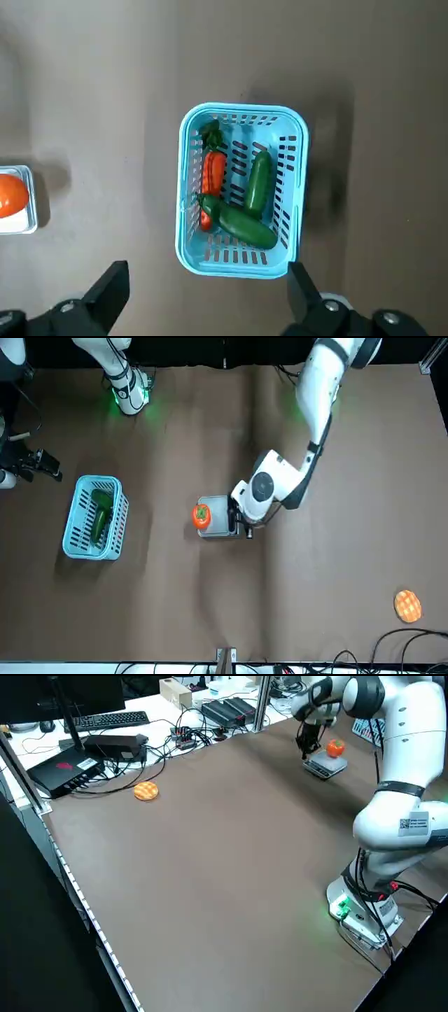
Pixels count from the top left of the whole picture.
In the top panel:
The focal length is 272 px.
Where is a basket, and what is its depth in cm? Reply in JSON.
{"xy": [238, 108], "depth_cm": 41.1}
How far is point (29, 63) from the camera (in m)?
0.560
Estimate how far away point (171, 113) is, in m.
0.565
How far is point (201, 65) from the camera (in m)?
0.554
